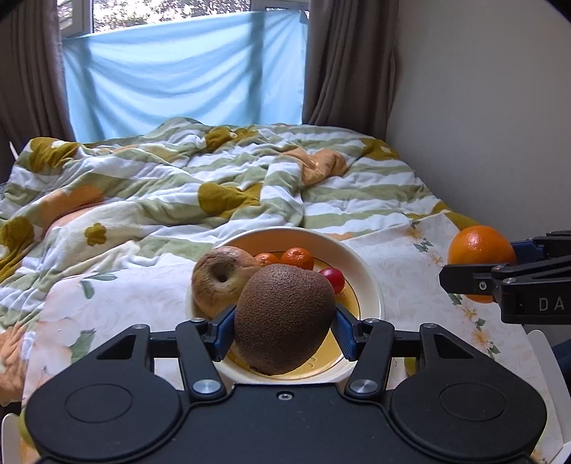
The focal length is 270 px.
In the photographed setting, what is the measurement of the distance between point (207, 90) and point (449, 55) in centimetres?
114.9

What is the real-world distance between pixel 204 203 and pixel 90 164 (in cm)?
42.8

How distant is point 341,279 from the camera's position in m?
0.284

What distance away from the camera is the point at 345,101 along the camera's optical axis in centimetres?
119.9

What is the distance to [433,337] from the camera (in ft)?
0.278

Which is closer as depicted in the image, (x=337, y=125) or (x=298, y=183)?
(x=298, y=183)

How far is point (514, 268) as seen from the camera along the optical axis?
101mm

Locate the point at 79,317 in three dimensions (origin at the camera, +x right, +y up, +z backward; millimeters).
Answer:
(-250, -83, -245)

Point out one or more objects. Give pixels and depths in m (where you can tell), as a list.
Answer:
- wrinkled yellowish apple (221, 282): 0.229 m
- red cherry tomato (333, 280)
- fuzzy brown kiwi (283, 319): 0.114 m
- cream bowl (371, 285): 0.274 m
- rumpled striped quilt (178, 186): 0.690 m
- bench (410, 271): 0.332 m

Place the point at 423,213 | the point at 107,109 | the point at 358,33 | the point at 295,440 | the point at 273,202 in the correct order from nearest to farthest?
the point at 295,440 → the point at 273,202 → the point at 423,213 → the point at 358,33 → the point at 107,109

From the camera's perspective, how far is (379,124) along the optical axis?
123.4 centimetres

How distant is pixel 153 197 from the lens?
2.137 feet

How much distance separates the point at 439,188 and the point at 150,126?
4.742 feet

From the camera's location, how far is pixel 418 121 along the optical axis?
0.977 metres

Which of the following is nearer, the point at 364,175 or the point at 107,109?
the point at 364,175

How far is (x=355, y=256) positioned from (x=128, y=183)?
737 mm

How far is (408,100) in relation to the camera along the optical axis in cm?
100.4

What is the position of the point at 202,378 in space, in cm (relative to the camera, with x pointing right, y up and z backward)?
(-2.3, -3.5, -6.5)
